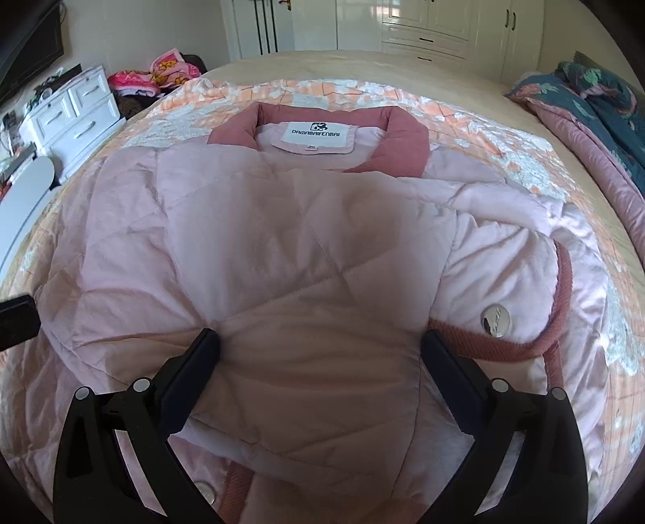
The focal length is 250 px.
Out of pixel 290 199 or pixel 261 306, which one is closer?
pixel 261 306

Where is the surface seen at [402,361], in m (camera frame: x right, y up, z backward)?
(0.032, -0.038, -0.089)

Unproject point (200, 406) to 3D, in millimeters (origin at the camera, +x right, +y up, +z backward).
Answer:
(-48, -57, -78)

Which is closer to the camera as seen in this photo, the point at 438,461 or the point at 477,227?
the point at 438,461

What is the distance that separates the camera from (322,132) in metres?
0.235

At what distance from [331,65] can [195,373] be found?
2.908 feet

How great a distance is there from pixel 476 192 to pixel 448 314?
0.085 meters

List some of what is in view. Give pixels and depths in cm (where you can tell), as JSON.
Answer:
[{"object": "bed", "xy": [524, 117]}, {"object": "white neck label", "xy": [317, 136], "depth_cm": 23.2}, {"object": "darker pink collar", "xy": [403, 136], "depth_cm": 19.9}, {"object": "silver snap button", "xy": [494, 320], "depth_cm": 9.0}]

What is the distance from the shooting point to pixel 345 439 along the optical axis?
7.3 centimetres

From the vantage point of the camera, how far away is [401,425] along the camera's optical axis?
75mm

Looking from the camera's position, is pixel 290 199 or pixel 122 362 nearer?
pixel 122 362

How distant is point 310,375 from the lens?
0.282 ft

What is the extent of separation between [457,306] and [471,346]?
0.019 meters

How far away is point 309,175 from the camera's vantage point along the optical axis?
0.130 metres

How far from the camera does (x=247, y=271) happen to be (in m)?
0.103

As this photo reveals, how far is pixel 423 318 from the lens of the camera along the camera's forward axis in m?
0.098

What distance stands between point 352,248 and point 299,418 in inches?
2.93

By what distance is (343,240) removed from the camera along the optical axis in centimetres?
11.2
